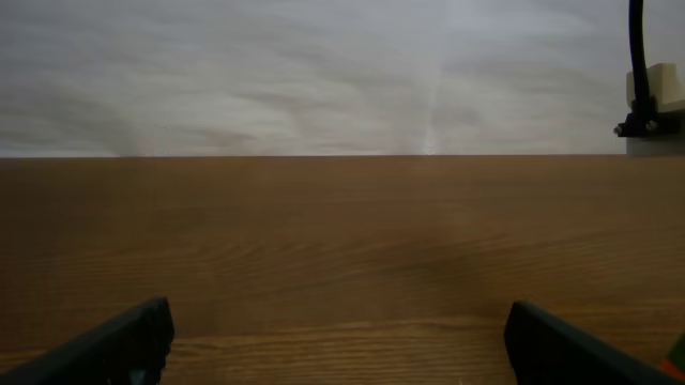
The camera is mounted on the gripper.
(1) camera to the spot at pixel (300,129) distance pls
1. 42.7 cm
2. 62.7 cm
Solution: 2. 62.7 cm
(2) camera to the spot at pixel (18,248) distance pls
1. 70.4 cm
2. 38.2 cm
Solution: 2. 38.2 cm
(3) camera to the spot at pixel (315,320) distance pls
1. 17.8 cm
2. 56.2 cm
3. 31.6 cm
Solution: 3. 31.6 cm
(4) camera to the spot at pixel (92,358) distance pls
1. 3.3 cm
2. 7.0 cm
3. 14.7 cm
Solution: 2. 7.0 cm
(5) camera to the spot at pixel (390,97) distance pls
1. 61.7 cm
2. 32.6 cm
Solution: 1. 61.7 cm
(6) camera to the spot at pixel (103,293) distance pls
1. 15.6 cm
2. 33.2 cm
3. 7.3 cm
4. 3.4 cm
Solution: 2. 33.2 cm
